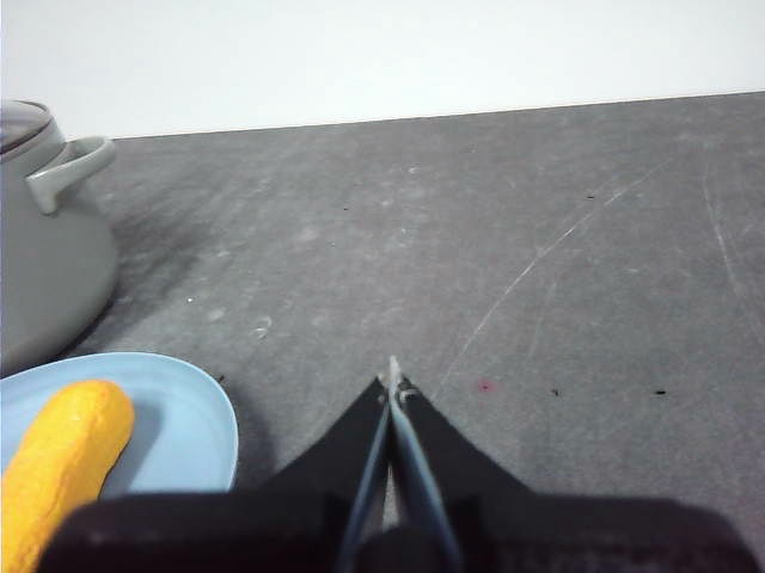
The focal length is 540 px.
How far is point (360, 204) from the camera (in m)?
0.527
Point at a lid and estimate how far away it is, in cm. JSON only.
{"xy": [22, 118], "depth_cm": 36.3}
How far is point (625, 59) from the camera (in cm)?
66.7
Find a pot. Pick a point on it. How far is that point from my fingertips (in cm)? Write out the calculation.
Where the fingertips would meet: pixel (391, 388), depth ~ 13.4 cm
Pot: pixel (60, 251), depth ~ 33.9 cm
Forward = object depth - fingertip depth = 33.9 - 13.4 = 20.5 cm
Right of the fingertips ~ -20.7 cm
Down from the fingertips ~ -4.7 cm
Distance = sqrt(forward**2 + right**2 + down**2) = sqrt(20.5**2 + (-20.7)**2 + (-4.7)**2) = 29.5 cm
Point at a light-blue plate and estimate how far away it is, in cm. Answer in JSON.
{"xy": [182, 448], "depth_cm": 27.9}
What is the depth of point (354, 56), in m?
0.705
